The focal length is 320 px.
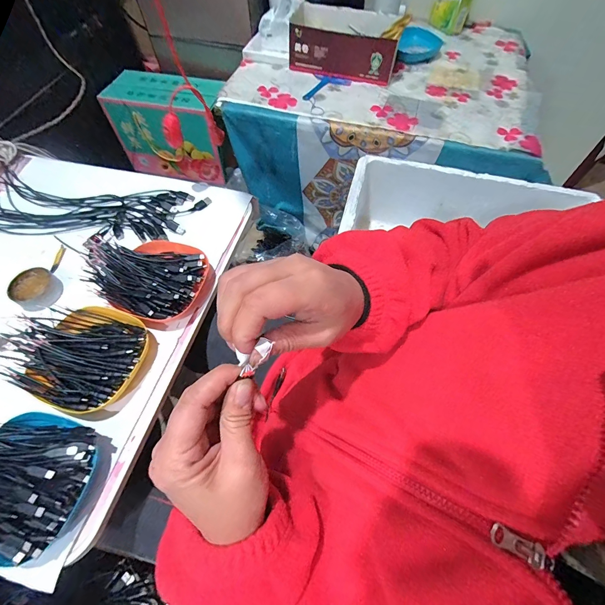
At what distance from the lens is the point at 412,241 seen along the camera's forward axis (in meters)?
0.330

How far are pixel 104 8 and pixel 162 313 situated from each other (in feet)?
2.944

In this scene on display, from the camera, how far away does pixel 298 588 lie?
0.204m

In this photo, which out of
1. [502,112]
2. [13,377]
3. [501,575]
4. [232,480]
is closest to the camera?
[501,575]

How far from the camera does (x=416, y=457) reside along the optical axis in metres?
0.218

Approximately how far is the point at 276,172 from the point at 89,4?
23.21 inches

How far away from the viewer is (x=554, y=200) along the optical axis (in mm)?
674

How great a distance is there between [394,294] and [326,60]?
741mm

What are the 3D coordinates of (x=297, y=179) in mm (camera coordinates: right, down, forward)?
(-13, -333, 858)

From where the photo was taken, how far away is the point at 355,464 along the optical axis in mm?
243

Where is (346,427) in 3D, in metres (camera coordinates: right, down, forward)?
(0.038, 0.109, 0.277)

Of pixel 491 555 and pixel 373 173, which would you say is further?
pixel 373 173

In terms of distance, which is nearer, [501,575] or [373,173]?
[501,575]

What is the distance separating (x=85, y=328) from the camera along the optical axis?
44.7 cm

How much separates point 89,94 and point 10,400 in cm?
84.0

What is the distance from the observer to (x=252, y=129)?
2.450 feet

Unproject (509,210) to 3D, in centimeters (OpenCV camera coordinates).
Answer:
(46.3, -20.6, 71.0)

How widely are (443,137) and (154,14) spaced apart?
0.818m

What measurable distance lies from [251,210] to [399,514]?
50.5cm

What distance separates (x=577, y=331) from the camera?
0.629ft

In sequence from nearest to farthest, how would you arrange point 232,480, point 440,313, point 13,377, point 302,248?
point 232,480, point 440,313, point 13,377, point 302,248

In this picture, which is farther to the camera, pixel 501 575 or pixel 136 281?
pixel 136 281

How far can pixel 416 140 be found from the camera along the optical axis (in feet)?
2.219
